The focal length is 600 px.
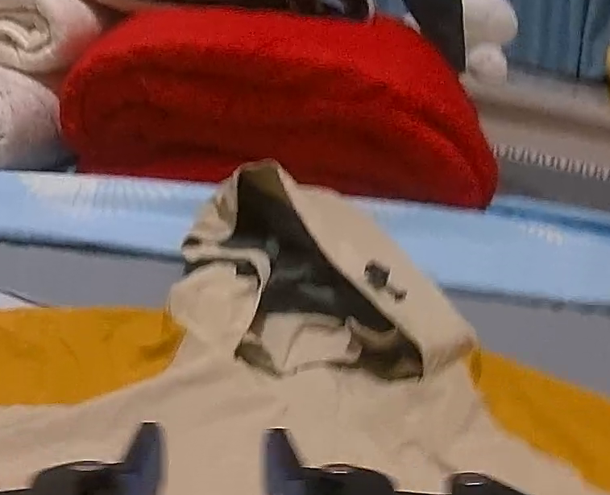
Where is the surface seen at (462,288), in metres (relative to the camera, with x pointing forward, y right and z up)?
(0.643, 0.173, -0.042)

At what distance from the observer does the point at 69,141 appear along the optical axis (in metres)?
0.795

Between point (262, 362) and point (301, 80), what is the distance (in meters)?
0.381

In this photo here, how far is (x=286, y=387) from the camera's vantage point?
1.416 feet

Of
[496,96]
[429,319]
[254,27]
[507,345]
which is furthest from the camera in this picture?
[496,96]

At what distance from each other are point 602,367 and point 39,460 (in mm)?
496

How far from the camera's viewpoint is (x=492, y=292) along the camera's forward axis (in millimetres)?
640

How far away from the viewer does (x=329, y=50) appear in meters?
0.711

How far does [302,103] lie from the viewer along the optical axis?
0.716 m

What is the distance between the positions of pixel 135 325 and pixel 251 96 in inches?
13.74

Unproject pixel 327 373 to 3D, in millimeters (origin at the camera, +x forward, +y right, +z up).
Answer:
(462, 19, -97)

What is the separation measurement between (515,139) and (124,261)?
2.943ft

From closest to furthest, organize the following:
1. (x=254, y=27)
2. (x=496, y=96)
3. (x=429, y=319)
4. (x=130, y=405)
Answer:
(x=130, y=405) < (x=429, y=319) < (x=254, y=27) < (x=496, y=96)

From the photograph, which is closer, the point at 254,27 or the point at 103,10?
the point at 254,27

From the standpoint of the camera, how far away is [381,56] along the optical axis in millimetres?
732

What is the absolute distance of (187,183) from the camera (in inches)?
30.68

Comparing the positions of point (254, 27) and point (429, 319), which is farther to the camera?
point (254, 27)

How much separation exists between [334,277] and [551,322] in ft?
0.833

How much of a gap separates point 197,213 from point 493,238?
359 mm

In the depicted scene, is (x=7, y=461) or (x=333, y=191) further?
(x=333, y=191)

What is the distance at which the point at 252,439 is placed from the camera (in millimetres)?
375

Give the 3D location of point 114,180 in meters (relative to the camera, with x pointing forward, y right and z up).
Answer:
(0.732, -0.238, 0.087)

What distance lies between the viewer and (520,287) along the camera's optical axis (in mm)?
647
